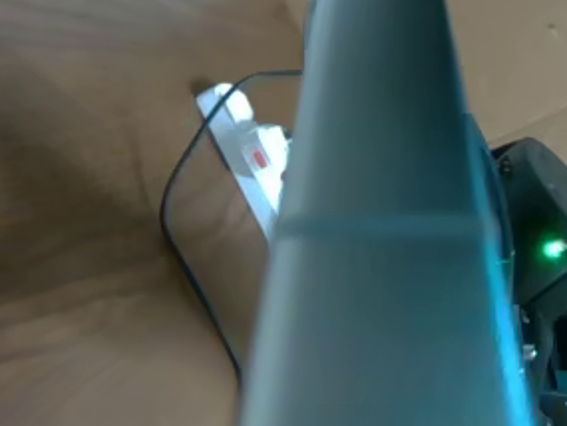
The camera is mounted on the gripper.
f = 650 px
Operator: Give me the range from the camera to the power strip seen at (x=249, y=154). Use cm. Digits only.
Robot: 66.2
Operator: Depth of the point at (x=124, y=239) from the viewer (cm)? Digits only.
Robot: 50.3
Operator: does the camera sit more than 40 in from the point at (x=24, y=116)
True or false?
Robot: False.
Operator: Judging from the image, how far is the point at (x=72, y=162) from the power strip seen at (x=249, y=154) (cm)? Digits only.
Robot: 20.7
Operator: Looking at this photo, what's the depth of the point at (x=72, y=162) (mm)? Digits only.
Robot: 491
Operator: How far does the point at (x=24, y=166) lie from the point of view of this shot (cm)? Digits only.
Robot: 45.1
